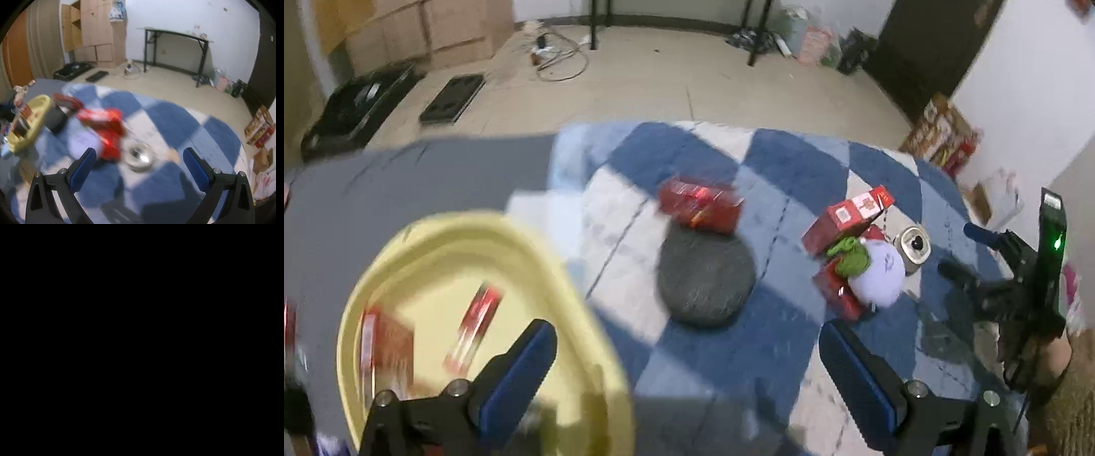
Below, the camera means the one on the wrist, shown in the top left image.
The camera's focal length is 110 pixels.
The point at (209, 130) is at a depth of 7.9in.
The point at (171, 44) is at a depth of 54.1in.
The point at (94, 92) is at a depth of 12.8in.
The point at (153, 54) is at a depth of 63.1in.
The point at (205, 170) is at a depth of 2.6in.
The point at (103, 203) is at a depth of 4.7in.
